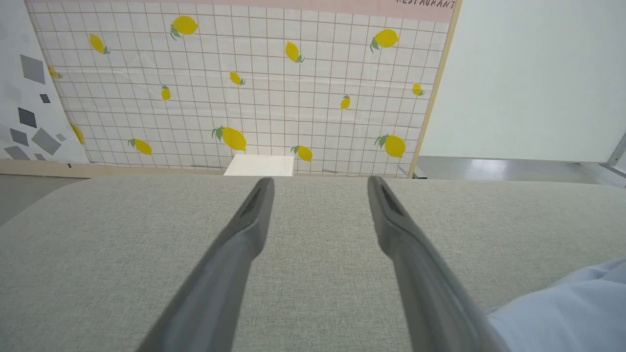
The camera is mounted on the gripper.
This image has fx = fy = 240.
I'd like the distance from the camera to the spot at pixel x=104, y=317. In mm, please. No need to be exact. 177 millimeters
I'd like the distance from the camera to the spot at pixel x=311, y=214. In mm, please. No need to be exact. 297 millimeters
I'd like the distance from the camera to the spot at pixel x=471, y=92. In mm, please. No need to be exact. 976 millimeters
